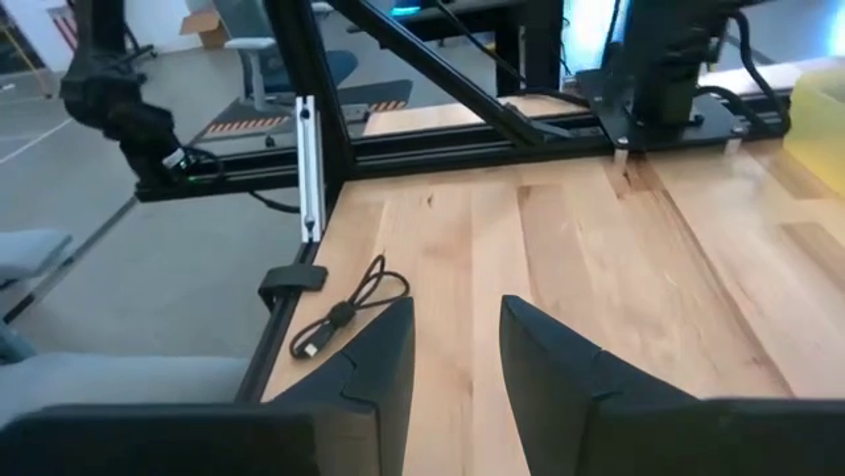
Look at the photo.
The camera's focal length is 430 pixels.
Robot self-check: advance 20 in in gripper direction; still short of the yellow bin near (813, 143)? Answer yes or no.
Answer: No
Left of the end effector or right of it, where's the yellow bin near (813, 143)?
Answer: Right
